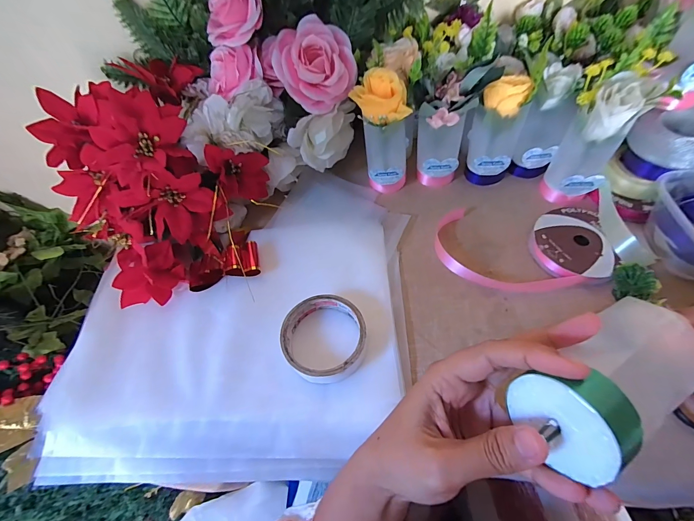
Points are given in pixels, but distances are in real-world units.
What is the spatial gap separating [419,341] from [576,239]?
21.5 cm

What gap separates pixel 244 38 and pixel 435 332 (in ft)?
1.31

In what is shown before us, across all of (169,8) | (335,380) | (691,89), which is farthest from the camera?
(169,8)

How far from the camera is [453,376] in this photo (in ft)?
0.61

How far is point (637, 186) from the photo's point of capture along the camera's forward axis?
0.38m

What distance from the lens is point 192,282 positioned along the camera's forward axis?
38.9 cm

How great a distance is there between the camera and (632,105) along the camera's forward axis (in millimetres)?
306

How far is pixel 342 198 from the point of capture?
0.46 m

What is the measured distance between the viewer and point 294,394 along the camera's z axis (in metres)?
0.31

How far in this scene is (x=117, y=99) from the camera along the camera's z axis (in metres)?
0.33

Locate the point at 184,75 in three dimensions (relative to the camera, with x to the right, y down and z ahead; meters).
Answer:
(-0.211, -0.239, 0.411)

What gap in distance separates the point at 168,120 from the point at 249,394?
1.019 feet

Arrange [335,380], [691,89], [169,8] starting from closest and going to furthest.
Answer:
1. [335,380]
2. [691,89]
3. [169,8]

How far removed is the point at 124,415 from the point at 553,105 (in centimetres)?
56.7

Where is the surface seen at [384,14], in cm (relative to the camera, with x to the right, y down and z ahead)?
(4.3, -28.6, 37.7)

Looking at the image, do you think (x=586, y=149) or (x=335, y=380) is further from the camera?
(x=586, y=149)

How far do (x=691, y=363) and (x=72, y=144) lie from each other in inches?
21.90

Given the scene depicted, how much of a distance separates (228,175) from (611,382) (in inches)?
15.98

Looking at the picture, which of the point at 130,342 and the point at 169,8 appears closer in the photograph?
the point at 130,342

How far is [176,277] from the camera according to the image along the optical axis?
0.39m

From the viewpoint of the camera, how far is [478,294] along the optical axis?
36.0 cm

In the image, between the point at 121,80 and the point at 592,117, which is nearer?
the point at 592,117

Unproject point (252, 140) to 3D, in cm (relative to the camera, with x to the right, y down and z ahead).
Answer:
(-12.3, -15.7, 41.6)
